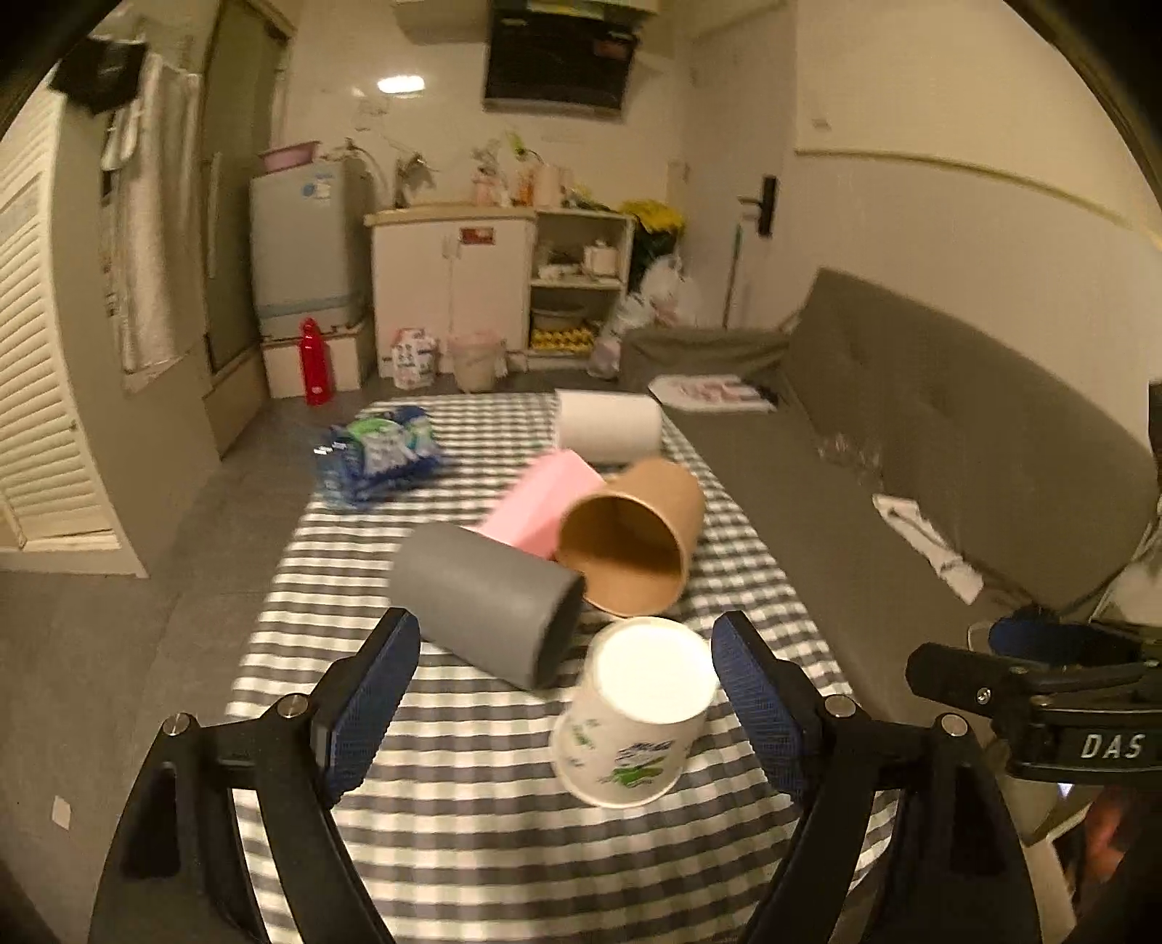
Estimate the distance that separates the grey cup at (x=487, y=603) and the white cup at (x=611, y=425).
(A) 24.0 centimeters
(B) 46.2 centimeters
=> A
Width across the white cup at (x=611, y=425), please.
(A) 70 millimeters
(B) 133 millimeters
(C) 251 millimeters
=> A
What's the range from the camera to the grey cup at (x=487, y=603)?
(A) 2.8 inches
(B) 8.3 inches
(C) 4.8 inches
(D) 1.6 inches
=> B
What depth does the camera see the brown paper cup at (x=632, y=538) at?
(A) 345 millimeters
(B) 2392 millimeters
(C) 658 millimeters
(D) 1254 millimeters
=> A
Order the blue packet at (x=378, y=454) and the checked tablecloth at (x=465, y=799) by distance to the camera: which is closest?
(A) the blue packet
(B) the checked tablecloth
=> B
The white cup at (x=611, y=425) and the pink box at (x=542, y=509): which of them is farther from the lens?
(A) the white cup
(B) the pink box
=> A
